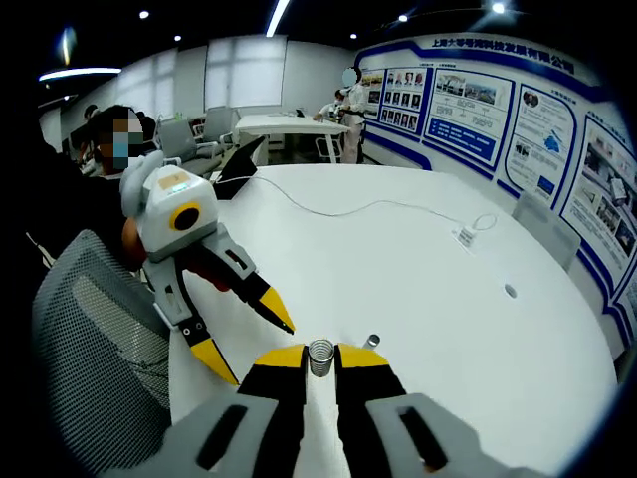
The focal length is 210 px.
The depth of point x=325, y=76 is 342.1 centimeters.
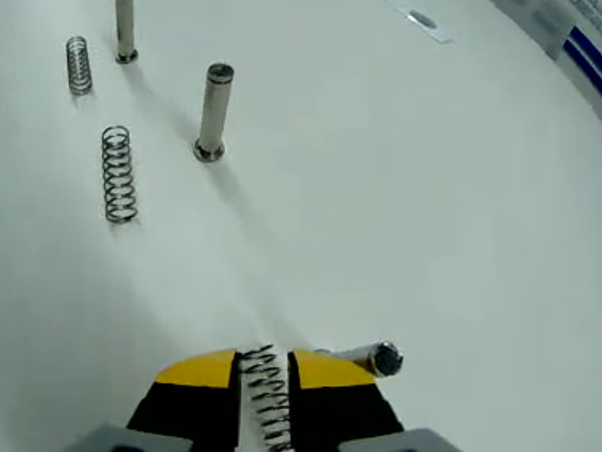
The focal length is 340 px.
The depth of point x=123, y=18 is 15.7 centimeters.
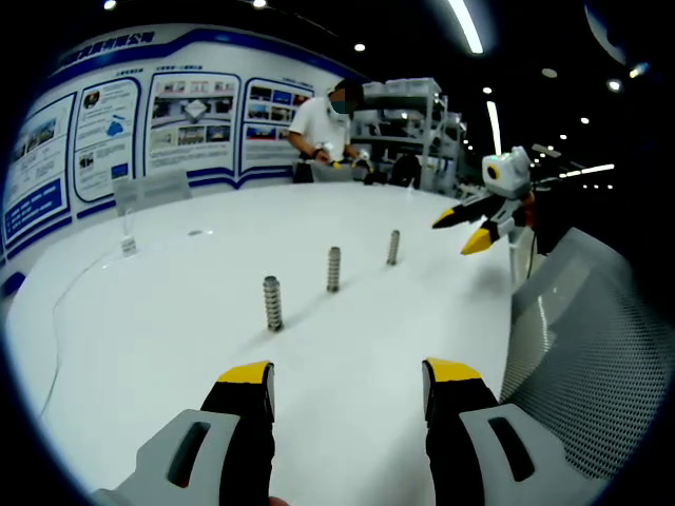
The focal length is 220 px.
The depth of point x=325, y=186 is 131.6 centimeters.
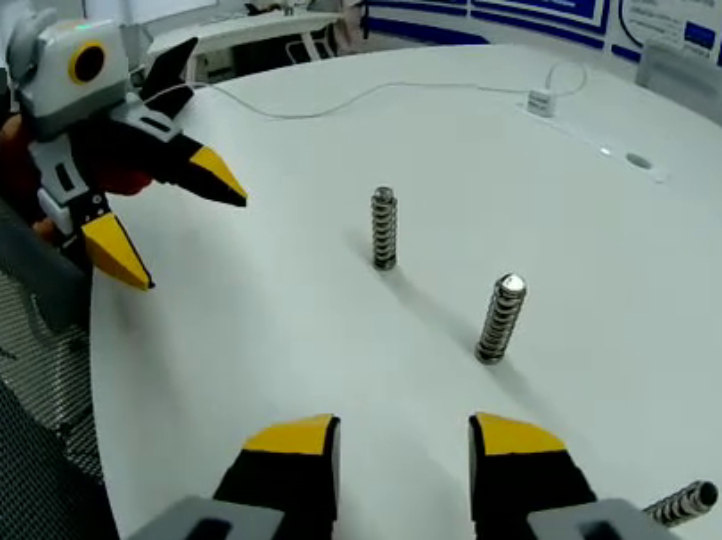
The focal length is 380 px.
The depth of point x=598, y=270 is 24.1 centimeters.
